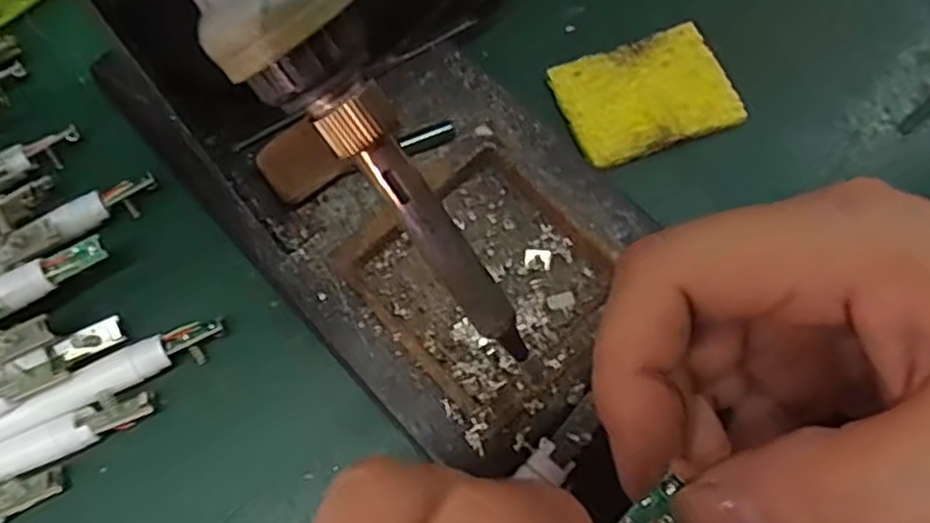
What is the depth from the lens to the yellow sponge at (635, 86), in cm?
24.7
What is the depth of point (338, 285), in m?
0.223
